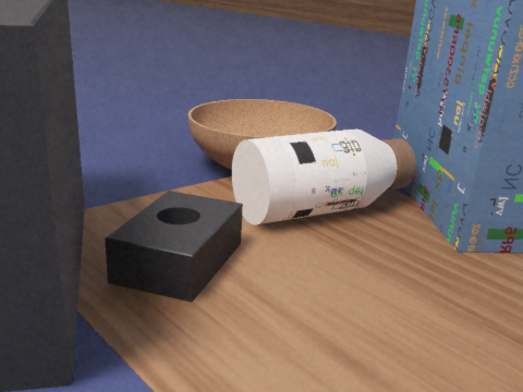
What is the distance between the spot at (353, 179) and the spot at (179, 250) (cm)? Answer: 12
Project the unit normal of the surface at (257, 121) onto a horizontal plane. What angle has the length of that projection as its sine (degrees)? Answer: 60
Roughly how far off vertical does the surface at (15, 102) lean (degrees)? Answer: 0
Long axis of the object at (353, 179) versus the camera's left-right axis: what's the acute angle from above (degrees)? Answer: 27
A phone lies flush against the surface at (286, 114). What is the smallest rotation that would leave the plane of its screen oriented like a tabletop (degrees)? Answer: 75
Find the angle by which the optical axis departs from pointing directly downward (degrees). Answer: 68
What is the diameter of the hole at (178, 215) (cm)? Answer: 2
